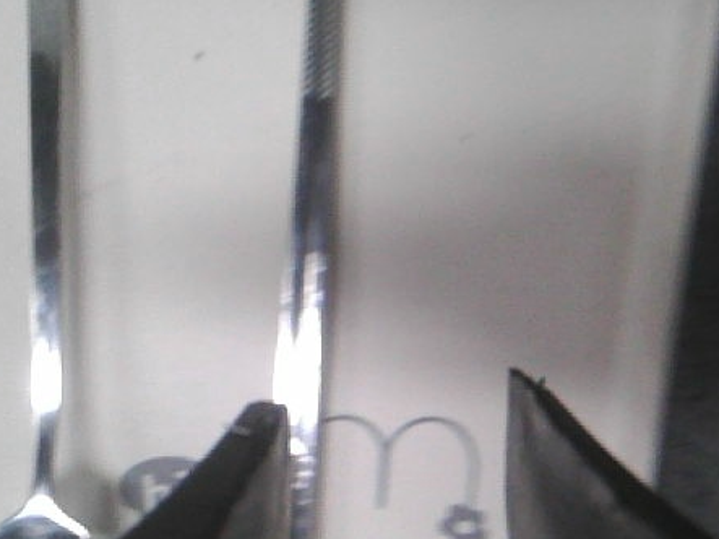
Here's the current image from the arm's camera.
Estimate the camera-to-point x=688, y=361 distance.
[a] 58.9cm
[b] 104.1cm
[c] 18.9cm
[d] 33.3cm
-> [c] 18.9cm
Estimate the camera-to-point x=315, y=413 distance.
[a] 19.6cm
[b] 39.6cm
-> [a] 19.6cm
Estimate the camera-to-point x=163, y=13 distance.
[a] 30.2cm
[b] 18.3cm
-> [b] 18.3cm
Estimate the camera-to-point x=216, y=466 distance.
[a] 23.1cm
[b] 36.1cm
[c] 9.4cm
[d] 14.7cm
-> [c] 9.4cm
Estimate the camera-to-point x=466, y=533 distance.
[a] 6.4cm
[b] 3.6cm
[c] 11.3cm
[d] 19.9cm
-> [d] 19.9cm
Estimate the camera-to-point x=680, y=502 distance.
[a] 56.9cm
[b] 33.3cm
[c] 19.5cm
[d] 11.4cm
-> [c] 19.5cm
